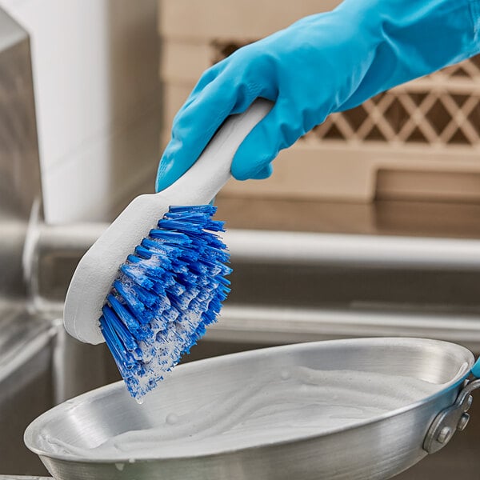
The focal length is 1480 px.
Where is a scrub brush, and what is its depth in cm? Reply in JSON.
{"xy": [160, 267], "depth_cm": 89.2}
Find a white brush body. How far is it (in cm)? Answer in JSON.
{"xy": [147, 219], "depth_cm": 91.3}
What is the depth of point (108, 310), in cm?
90.7
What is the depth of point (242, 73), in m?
1.00
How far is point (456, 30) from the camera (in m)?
1.13
